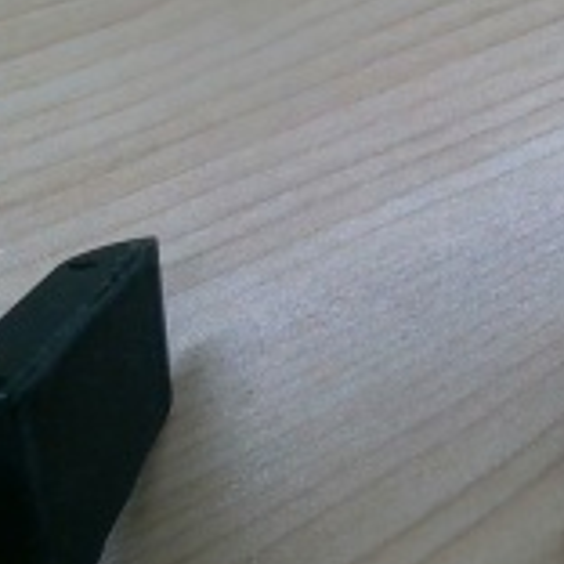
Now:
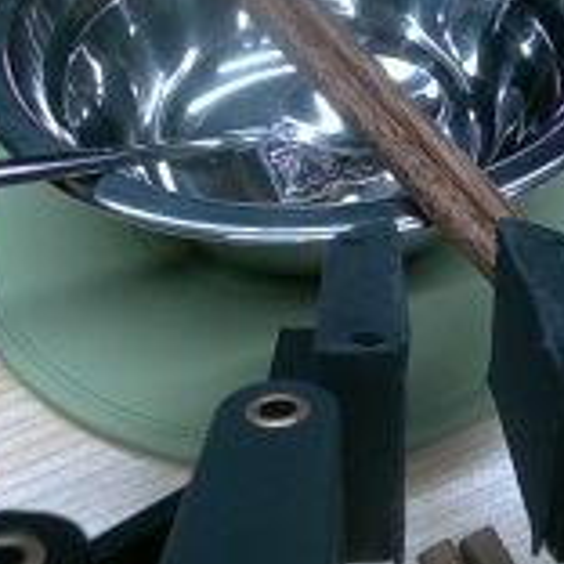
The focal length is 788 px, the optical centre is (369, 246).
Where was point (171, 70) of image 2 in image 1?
out of view
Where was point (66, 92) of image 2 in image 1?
out of view
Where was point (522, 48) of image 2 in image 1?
out of view
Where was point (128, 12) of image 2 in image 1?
out of view
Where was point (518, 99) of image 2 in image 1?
out of view
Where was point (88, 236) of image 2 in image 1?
out of view
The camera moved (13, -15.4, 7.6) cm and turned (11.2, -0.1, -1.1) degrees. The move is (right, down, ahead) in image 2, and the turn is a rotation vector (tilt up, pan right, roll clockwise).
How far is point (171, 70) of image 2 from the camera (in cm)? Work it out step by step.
In image 1: out of view, so can't triangulate
Estimated depth ≈ 19.9 cm
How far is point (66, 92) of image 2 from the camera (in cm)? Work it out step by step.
In image 1: out of view, so can't triangulate
Estimated depth ≈ 16.7 cm
